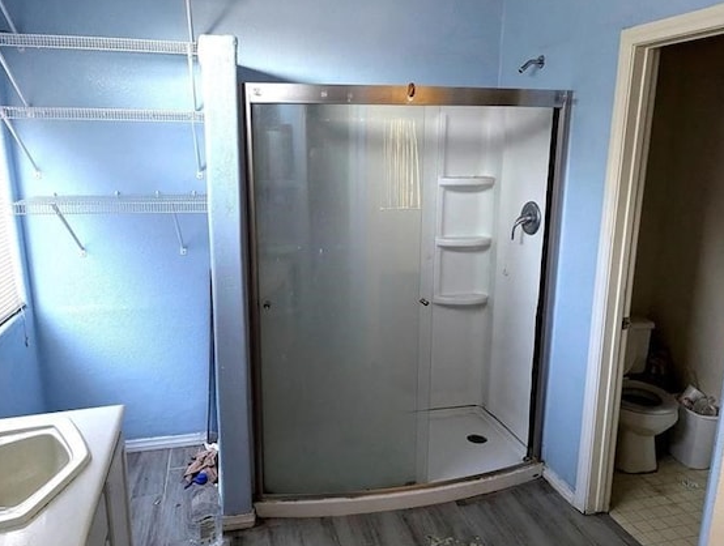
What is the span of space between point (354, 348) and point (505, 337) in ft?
3.66

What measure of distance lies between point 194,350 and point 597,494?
2.15 meters

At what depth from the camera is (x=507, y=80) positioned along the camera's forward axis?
120 inches

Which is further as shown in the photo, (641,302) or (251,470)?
(641,302)

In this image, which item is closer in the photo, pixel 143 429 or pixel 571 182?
pixel 571 182

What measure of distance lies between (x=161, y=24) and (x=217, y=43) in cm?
82

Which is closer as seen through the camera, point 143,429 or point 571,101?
point 571,101

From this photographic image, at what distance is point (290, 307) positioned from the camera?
2.45 m

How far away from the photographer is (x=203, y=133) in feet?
9.12

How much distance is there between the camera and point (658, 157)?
323cm

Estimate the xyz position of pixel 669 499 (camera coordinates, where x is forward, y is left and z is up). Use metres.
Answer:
(2.69, -1.51, -1.11)

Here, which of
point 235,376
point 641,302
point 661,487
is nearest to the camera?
point 235,376

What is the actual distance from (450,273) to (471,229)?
0.97 feet

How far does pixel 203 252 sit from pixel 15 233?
34.1 inches

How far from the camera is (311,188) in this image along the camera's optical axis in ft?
7.85

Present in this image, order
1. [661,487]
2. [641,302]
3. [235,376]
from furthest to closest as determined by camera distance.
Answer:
[641,302], [661,487], [235,376]

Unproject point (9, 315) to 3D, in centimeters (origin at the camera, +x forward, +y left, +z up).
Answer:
(255, 163, -20)

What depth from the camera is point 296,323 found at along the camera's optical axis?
247cm

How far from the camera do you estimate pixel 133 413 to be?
9.87ft

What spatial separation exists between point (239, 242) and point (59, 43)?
1.21 m

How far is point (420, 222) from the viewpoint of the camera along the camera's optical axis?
258 cm

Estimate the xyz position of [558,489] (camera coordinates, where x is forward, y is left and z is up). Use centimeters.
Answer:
(271, -97, -107)

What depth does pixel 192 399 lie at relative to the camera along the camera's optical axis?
10.1 ft
